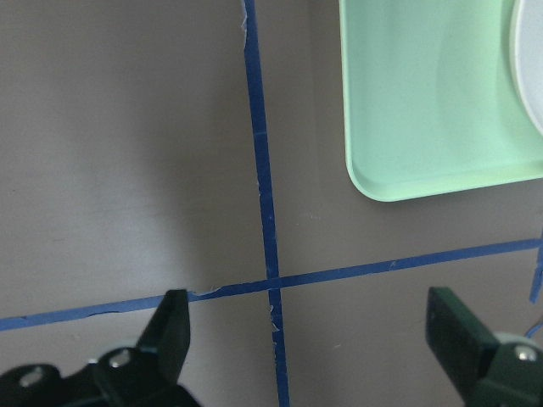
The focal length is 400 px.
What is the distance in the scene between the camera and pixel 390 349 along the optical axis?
360 mm

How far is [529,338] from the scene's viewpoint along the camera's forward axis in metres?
0.382

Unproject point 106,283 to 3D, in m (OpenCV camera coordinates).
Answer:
(-0.127, 0.060, 0.294)

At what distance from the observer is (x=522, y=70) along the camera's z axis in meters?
0.268

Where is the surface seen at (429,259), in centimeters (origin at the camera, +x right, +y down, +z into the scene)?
(12.6, 4.7, 33.1)

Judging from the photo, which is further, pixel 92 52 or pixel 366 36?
pixel 366 36

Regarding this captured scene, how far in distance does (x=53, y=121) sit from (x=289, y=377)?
27.7 cm

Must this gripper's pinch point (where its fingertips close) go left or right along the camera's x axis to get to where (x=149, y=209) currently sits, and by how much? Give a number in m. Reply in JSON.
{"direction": "left", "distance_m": 0.102}

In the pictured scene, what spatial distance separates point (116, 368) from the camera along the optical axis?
9.5 cm

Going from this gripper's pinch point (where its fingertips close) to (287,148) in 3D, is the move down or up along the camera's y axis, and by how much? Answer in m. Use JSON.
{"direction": "up", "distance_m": 0.076}

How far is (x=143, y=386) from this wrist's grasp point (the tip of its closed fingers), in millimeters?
83

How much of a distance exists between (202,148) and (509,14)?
0.229m

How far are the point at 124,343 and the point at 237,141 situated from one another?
0.609ft

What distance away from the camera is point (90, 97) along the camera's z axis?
24.8 centimetres

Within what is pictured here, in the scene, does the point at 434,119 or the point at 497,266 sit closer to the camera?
the point at 434,119

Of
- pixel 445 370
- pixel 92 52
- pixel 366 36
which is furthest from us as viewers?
pixel 366 36

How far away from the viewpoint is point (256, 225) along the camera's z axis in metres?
0.296

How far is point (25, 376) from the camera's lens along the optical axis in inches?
3.58

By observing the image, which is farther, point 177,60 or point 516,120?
point 516,120

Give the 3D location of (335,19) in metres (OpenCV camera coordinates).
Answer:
(0.037, -0.117, 0.254)

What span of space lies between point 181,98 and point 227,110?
0.031 metres

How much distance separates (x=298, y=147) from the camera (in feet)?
0.919

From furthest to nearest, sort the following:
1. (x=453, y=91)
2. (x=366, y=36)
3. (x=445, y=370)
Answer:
(x=453, y=91)
(x=366, y=36)
(x=445, y=370)

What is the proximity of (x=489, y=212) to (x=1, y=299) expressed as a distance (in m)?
0.380

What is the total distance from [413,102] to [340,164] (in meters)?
0.067

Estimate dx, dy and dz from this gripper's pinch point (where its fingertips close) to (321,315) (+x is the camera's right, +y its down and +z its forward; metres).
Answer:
(0.025, 0.056, 0.175)

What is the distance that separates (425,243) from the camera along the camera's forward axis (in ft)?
1.066
